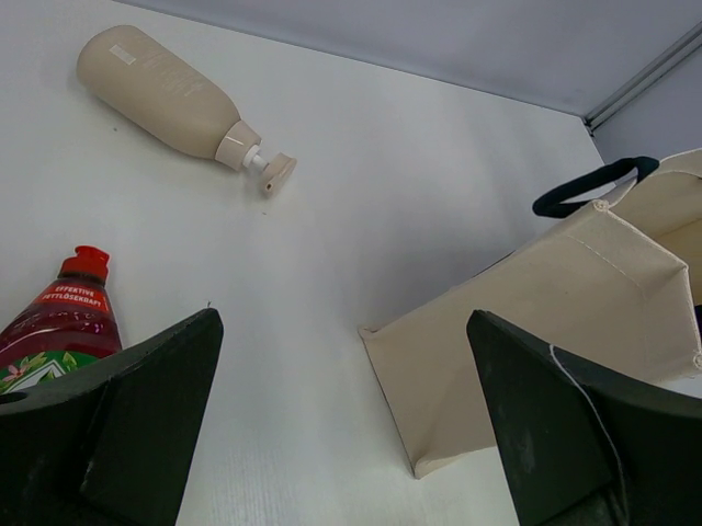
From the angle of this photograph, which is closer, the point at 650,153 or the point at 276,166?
the point at 276,166

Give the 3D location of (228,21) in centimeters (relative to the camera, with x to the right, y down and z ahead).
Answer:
(-15.9, -31.5, 54.3)

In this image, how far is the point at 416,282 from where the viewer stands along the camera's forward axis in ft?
1.599

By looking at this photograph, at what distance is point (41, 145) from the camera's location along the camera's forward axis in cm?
36.9

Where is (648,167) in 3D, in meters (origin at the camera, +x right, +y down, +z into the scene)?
(0.183, -0.062, 0.261)

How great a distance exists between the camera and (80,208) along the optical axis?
1.184 feet

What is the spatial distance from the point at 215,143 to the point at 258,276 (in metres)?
0.133

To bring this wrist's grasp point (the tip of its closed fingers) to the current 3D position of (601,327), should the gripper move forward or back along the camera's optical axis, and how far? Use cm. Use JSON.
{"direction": "forward", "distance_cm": 10.5}

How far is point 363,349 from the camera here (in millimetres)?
421

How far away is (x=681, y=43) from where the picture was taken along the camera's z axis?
77.3 cm

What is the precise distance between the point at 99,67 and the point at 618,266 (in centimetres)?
43.2

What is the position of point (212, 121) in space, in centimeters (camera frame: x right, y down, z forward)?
(-13.1, -13.6, 39.6)

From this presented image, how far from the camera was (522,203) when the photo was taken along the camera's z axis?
0.648 metres

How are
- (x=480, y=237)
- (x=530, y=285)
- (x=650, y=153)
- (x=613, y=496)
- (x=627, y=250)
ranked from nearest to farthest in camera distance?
(x=613, y=496) → (x=627, y=250) → (x=530, y=285) → (x=480, y=237) → (x=650, y=153)

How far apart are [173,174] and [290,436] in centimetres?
26.7

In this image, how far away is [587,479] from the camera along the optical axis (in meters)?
0.078

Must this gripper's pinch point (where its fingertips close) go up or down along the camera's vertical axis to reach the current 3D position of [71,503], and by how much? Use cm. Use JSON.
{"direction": "down", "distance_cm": 2.1}

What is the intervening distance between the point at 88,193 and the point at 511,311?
1.180ft

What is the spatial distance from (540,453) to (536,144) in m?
0.752

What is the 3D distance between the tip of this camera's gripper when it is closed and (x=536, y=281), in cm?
16.3

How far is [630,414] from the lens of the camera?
0.066 m

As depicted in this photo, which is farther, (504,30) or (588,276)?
(504,30)

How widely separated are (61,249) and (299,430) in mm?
244

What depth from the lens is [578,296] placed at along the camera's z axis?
25.5 cm

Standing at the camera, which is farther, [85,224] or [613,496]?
[85,224]

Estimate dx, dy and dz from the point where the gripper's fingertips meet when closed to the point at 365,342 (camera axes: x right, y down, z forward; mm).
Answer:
(15, 55, 271)

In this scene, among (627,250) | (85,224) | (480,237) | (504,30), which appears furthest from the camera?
(504,30)
